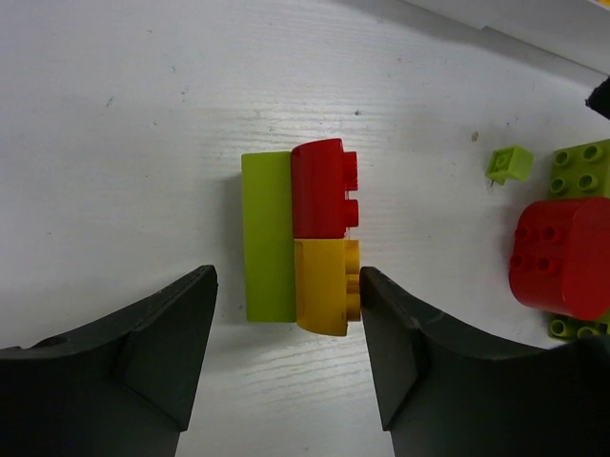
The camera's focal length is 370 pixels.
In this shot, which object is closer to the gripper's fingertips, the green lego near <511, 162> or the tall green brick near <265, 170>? The tall green brick.
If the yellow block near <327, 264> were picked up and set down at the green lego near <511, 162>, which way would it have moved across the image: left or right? Right.
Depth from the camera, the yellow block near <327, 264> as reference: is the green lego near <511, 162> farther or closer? Farther.
